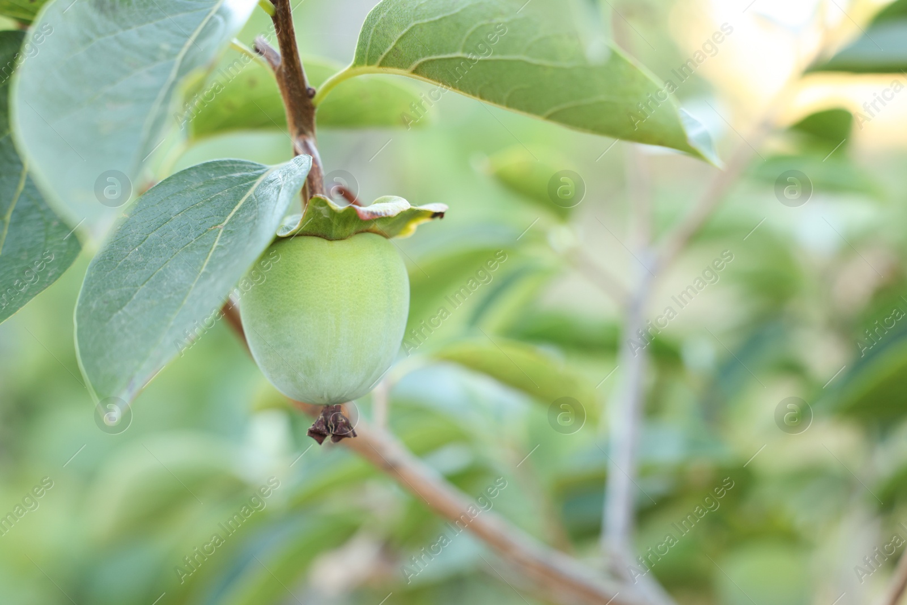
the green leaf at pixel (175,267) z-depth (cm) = 25
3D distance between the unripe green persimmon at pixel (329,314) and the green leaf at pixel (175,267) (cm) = 4
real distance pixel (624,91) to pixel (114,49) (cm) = 12
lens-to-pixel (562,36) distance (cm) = 26
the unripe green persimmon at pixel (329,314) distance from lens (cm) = 26
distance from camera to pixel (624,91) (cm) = 26
